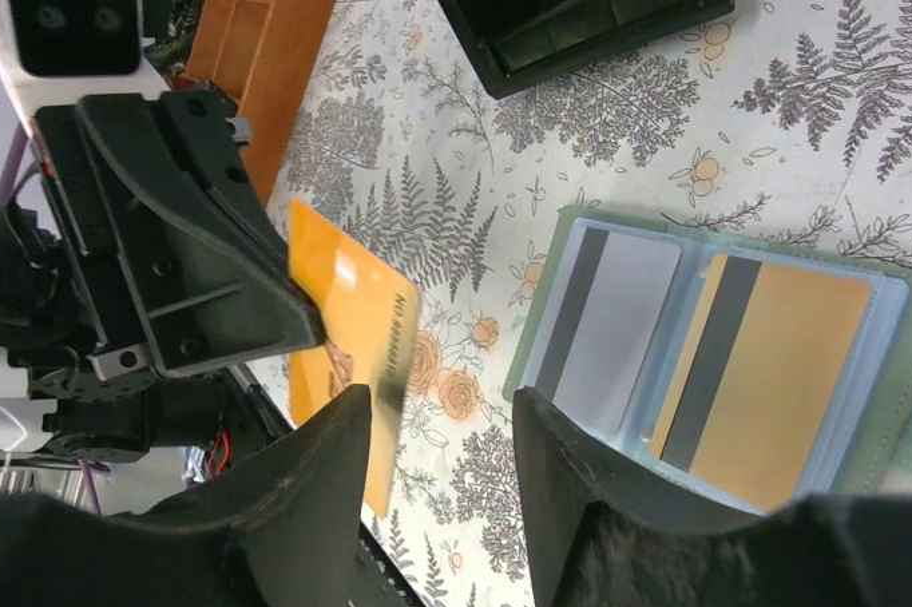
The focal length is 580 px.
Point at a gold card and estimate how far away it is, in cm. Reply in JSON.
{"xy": [778, 313], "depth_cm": 20.6}
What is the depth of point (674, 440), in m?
0.229
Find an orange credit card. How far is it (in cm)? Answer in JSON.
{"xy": [365, 297], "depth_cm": 14.4}
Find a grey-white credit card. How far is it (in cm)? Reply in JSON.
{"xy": [617, 266], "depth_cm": 25.7}
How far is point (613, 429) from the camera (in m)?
0.248
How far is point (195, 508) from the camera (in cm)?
7.0
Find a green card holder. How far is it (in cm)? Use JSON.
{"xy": [908, 437], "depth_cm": 18.4}
